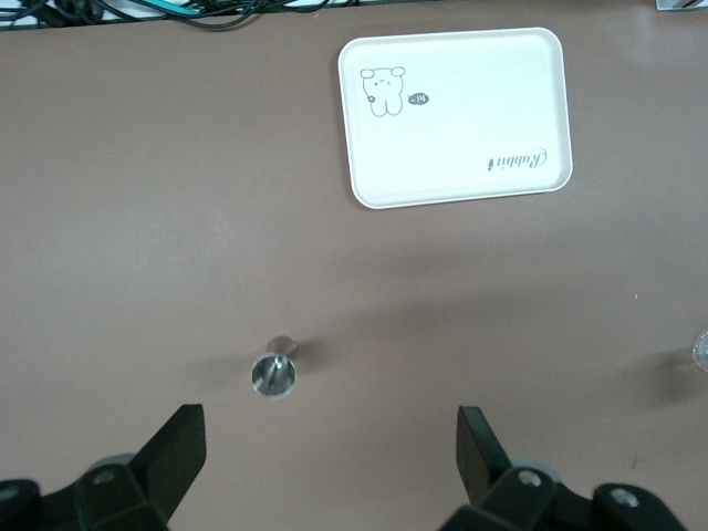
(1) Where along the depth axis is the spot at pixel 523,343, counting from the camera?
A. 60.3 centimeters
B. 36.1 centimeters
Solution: A.
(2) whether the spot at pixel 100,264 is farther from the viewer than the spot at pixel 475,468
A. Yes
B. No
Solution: A.
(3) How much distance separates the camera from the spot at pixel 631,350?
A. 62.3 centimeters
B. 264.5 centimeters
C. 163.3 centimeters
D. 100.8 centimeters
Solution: A.
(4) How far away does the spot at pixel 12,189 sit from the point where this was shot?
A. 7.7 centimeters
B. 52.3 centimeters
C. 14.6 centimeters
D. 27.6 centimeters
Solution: B.
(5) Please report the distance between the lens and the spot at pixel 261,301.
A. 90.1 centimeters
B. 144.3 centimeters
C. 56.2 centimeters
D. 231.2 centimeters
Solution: C.
